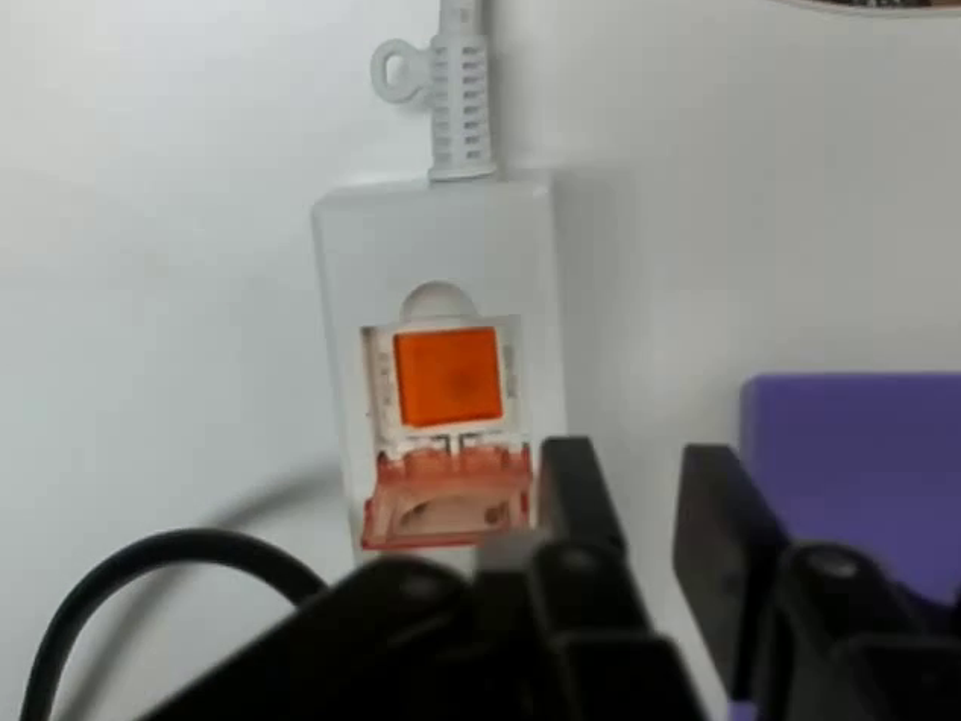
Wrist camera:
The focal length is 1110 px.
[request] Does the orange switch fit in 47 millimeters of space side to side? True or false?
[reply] True
